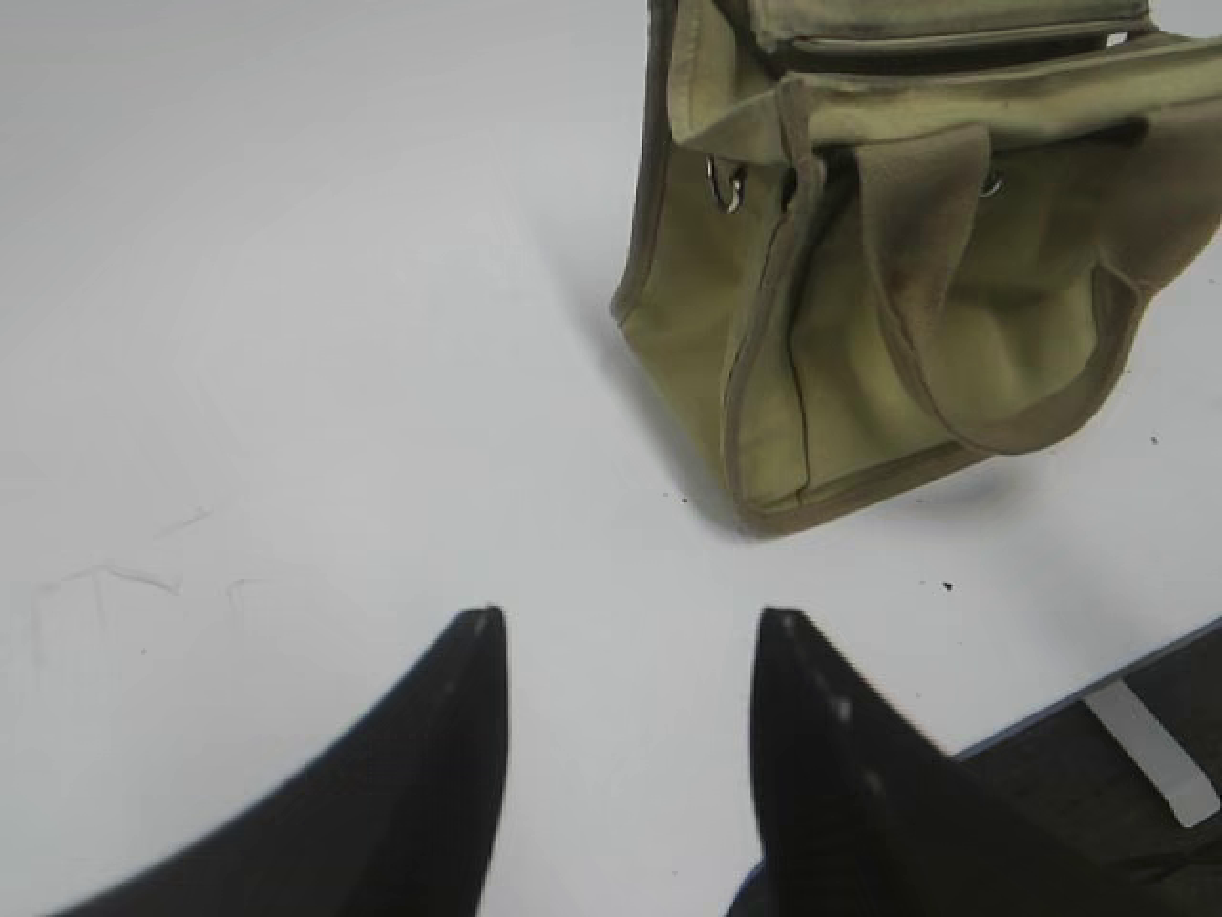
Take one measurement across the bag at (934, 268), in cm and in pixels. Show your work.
Physical span ≈ 18.7 cm
Edge pixels: (625, 268), (1184, 268)
Apparent span = 1184 − 625 = 559 px
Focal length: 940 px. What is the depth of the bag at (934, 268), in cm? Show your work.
Depth = focal length × physical span ÷ apparent span = 940 × 18.7 ÷ 559 = 31.4 cm
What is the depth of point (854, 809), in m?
0.077
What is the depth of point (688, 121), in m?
0.276
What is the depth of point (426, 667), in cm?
9.9
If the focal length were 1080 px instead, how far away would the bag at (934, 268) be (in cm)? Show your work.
Depth = focal length × physical span ÷ apparent span = 1080 × 18.7 ÷ 559 = 36.1 cm
